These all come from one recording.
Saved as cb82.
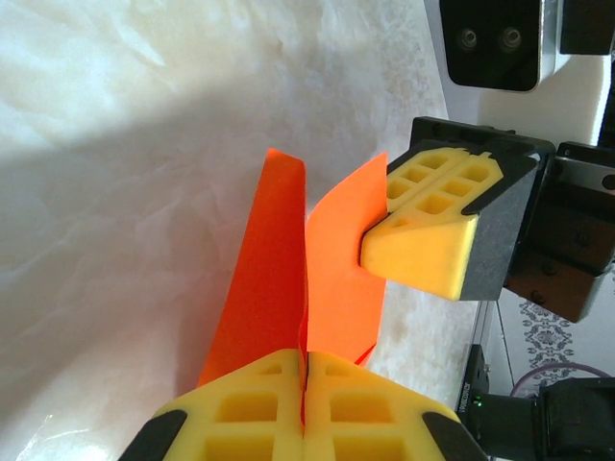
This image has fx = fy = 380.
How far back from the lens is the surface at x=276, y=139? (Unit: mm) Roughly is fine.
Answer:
188 mm
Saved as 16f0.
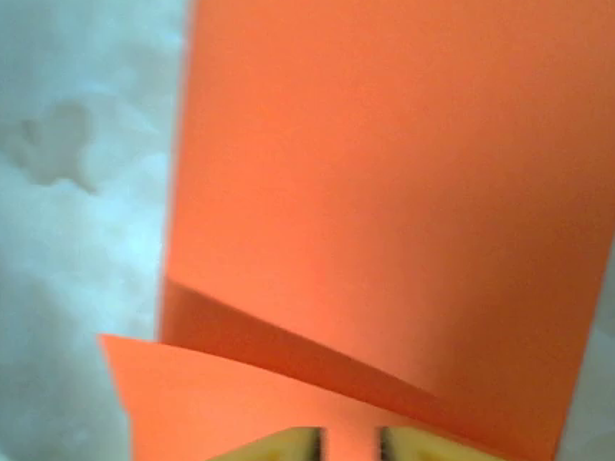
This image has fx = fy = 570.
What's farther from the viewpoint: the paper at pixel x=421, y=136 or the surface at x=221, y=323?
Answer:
The surface at x=221, y=323
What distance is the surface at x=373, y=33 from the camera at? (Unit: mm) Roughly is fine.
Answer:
109 mm
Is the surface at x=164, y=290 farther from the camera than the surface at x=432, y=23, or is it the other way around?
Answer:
The surface at x=164, y=290
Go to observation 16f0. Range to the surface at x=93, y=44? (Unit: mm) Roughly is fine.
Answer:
163 mm
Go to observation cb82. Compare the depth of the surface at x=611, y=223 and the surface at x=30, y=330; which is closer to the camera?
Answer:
The surface at x=30, y=330
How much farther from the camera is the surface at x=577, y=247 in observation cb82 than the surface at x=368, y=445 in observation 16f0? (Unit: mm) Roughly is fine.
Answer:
35 mm
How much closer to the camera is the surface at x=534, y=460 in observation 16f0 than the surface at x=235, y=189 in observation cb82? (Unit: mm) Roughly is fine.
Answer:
67 mm
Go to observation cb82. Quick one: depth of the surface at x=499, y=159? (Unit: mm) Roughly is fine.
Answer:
145 mm
